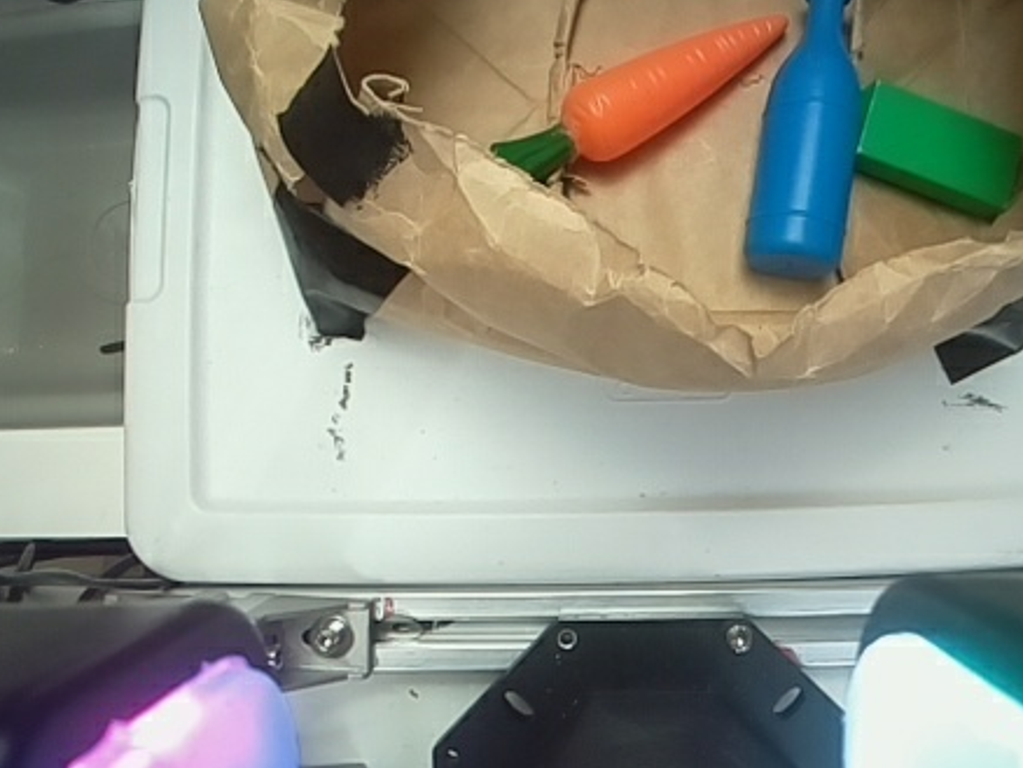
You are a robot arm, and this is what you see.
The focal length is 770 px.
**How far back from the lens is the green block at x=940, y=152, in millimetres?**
270 millimetres from the camera.

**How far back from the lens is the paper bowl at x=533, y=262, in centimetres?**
Maybe 17.0 centimetres.

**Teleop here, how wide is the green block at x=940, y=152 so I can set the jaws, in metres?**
The green block at x=940, y=152: about 0.033 metres.

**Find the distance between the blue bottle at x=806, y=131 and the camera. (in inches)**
Maybe 10.2 inches.

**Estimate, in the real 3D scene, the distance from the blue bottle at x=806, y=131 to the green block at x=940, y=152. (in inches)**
It's about 2.1 inches.

